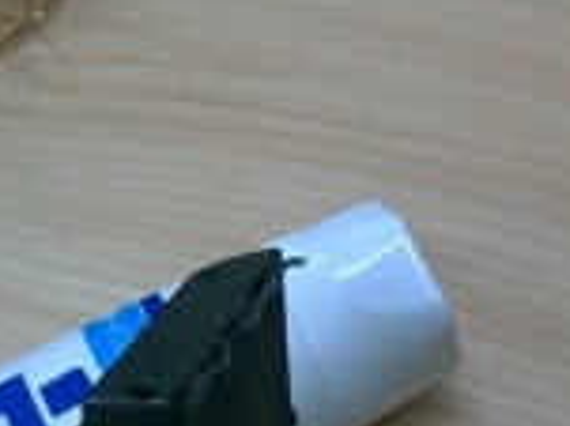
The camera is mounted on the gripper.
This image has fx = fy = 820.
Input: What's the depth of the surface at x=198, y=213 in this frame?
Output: 210 mm.
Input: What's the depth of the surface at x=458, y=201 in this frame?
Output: 197 mm.
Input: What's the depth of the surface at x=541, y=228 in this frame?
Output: 187 mm.
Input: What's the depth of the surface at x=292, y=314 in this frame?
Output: 138 mm.
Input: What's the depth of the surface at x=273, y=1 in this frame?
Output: 264 mm.
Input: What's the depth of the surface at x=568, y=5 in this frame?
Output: 239 mm.
